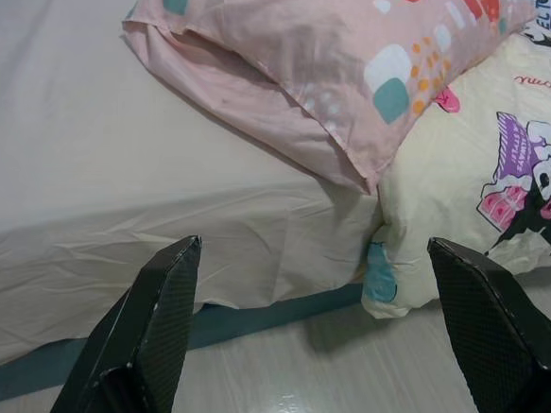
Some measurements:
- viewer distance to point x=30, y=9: 0.59 meters.
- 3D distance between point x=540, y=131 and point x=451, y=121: 0.18 meters.
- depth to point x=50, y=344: 0.53 meters.
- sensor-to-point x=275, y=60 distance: 0.45 meters.
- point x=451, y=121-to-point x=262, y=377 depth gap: 0.21 meters.
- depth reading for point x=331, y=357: 0.75 meters.
